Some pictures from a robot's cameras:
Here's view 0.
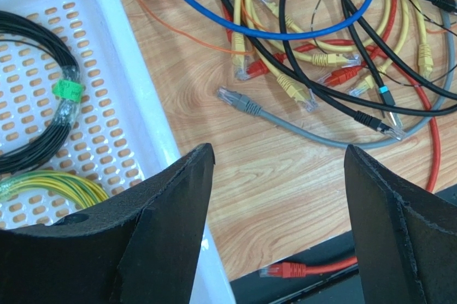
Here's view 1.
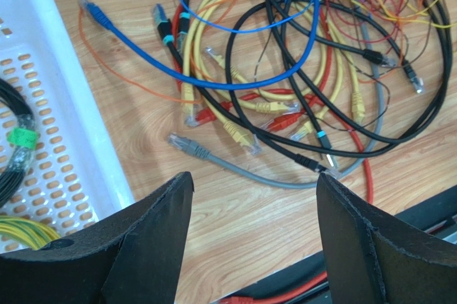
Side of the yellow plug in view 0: right.
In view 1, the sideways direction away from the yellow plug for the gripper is left.
